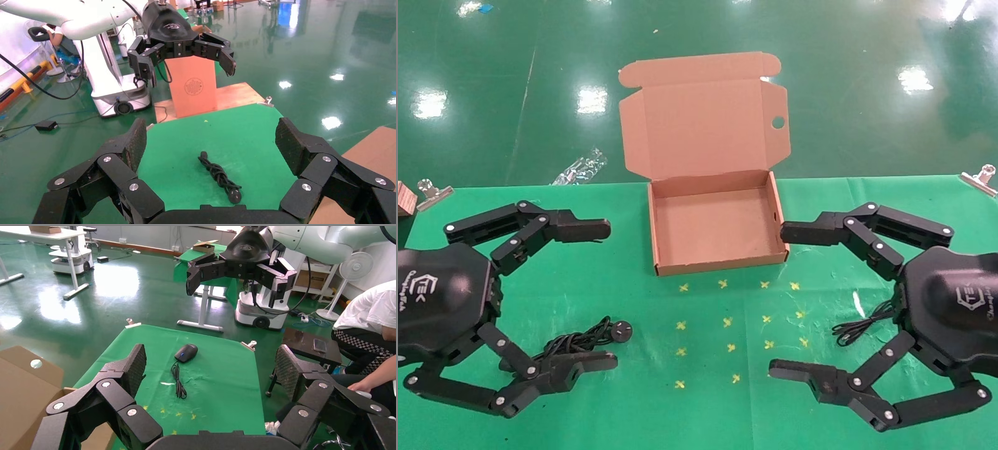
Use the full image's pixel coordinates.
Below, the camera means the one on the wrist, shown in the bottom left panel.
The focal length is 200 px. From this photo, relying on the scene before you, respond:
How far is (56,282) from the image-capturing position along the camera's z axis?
10.038 feet

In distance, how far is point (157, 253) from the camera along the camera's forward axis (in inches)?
188.26

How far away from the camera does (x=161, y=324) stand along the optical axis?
2337 millimetres

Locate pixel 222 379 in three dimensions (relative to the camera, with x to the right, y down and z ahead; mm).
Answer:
(86, 146, 747)

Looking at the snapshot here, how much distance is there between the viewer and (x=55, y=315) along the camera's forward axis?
231.7cm

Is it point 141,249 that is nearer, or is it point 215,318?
point 215,318

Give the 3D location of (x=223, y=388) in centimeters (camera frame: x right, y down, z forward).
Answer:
(8.9, 16.9, 71.3)

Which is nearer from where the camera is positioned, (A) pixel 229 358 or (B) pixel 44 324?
(A) pixel 229 358

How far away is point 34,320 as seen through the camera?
2198mm

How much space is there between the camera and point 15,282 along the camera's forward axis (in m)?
2.939

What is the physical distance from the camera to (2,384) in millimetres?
471

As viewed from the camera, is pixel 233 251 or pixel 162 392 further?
pixel 162 392

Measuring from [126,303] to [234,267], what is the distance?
8.428 ft

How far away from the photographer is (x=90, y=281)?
10.736 ft

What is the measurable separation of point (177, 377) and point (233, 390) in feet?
0.664

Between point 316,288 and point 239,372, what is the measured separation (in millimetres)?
3577

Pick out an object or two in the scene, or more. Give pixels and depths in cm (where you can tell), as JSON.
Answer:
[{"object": "mouse", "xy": [186, 352], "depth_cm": 82.8}, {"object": "seated person", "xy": [369, 319]}]

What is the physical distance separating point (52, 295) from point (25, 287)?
1.673 feet
